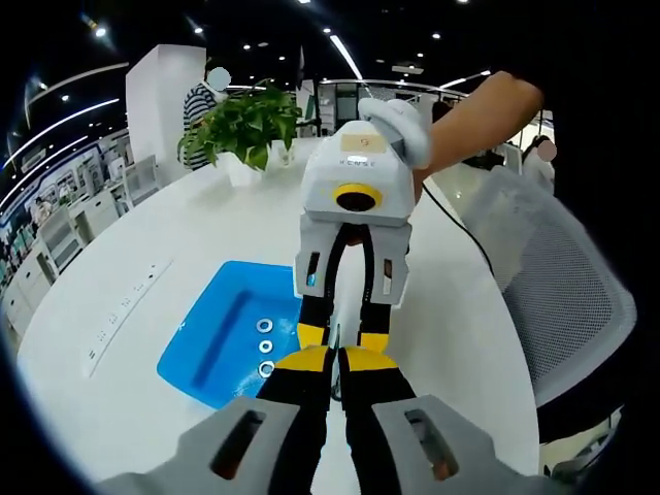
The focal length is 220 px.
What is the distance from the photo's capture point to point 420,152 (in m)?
0.115

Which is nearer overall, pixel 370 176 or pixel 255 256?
pixel 370 176

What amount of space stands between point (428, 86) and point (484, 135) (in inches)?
244.39

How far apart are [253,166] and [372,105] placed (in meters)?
0.542

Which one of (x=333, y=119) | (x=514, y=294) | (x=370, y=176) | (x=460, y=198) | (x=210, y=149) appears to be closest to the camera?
(x=370, y=176)

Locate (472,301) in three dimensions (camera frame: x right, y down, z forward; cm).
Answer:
(19.0, 7.3, 25.0)

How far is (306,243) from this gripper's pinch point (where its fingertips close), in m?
0.085

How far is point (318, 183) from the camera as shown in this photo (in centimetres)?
11.6

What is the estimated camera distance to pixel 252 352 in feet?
0.663

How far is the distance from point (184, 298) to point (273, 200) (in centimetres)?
34.5

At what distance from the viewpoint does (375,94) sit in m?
4.746

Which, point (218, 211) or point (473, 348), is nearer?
point (473, 348)

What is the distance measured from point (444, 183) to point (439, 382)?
3.585m

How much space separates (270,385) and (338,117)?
20.978ft

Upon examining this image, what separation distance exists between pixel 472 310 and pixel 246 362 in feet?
0.917

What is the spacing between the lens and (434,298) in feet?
0.861

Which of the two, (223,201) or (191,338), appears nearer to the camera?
(191,338)

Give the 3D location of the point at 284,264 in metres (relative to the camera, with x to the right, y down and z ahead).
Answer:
(-0.077, 0.025, 0.329)

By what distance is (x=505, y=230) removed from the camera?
33.5cm

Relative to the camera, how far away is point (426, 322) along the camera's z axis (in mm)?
232

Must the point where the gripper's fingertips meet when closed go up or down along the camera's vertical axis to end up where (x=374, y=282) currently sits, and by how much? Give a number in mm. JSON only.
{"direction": "up", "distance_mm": 34}

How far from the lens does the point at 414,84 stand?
4255mm

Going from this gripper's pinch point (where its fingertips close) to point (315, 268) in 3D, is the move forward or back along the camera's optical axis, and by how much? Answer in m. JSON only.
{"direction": "forward", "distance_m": 0.050}

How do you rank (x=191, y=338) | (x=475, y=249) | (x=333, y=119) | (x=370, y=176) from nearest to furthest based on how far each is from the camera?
(x=370, y=176), (x=191, y=338), (x=475, y=249), (x=333, y=119)

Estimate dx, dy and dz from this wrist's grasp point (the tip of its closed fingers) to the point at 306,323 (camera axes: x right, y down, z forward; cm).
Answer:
(-2.4, -0.3, 3.9)

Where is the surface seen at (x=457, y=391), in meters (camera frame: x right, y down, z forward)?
(0.122, 0.142, 0.156)

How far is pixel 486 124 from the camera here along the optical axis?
17.5 centimetres
